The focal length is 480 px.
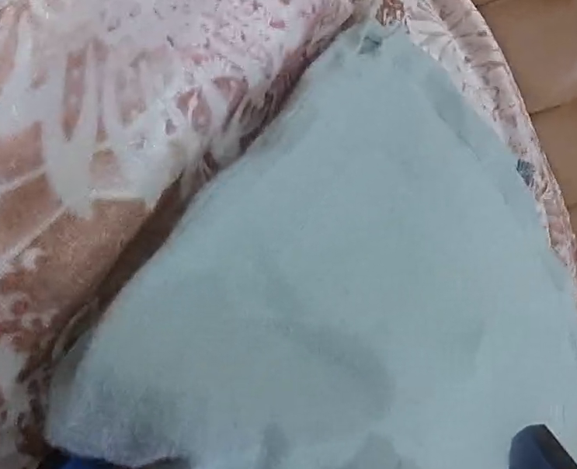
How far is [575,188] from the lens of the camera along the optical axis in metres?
0.517

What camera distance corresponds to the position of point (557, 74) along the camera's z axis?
0.437m

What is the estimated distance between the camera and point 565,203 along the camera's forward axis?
0.538 meters

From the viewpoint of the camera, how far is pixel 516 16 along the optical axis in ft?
1.360

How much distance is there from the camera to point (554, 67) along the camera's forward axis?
17.05 inches

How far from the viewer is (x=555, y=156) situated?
50.5 centimetres
